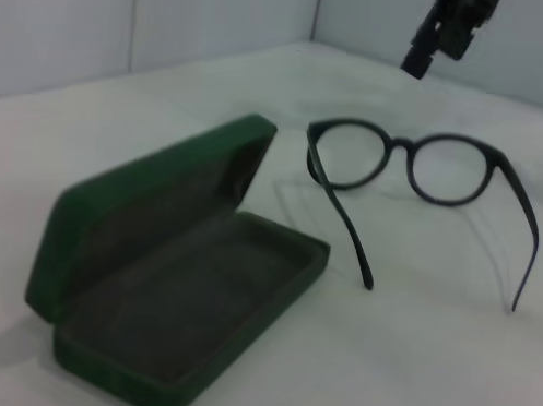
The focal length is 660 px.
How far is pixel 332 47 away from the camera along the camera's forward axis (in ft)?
3.113

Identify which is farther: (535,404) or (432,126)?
(432,126)

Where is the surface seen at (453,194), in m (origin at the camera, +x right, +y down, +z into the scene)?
(0.143, -0.006, 0.525)

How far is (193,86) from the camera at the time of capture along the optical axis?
669mm

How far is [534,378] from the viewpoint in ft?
1.067

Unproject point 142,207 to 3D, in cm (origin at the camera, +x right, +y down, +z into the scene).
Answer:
(-5.4, 0.2, 28.0)

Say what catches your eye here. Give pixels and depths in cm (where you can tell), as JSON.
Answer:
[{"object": "black glasses", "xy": [412, 167]}, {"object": "case", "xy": [179, 325], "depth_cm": 29.9}]

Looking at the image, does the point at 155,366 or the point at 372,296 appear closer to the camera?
the point at 155,366

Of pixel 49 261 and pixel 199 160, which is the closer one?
pixel 49 261

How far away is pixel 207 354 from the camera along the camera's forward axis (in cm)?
28.5

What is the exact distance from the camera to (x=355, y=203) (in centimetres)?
47.9

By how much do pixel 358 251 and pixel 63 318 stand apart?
179 millimetres

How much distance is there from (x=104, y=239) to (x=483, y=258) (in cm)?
26.5

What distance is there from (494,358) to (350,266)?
0.318 feet

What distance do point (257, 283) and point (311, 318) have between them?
0.109 ft

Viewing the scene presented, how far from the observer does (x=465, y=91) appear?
0.845 meters

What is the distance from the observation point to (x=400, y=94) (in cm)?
78.0

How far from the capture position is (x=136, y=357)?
275 millimetres
